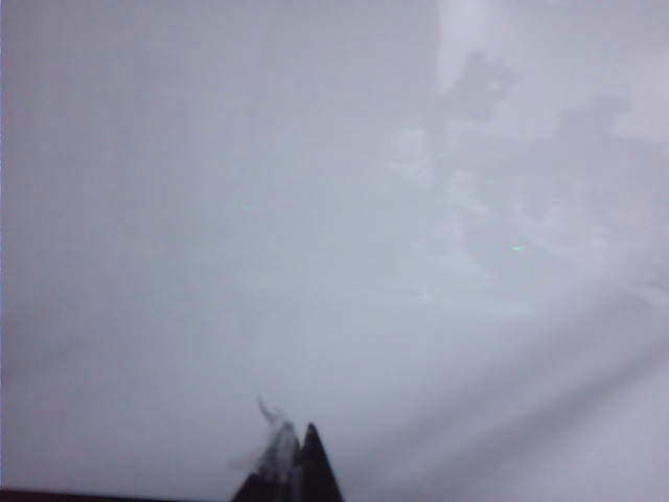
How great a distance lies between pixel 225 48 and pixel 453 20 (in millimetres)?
172

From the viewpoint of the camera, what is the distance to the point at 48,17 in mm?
336

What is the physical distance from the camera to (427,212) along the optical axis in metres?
0.365

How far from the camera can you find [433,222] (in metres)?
0.366

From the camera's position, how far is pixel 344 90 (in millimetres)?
356

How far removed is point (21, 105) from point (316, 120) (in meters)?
0.208

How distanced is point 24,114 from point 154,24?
112 millimetres

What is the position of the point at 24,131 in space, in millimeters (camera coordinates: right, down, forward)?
(-225, -85, 336)

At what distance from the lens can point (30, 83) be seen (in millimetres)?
335

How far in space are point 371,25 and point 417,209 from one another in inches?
5.57

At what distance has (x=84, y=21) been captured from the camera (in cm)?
33.8

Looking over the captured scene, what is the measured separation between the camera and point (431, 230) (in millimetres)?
365

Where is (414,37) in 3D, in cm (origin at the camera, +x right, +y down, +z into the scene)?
(5.4, -16.2, 35.9)

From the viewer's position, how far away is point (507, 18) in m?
0.365
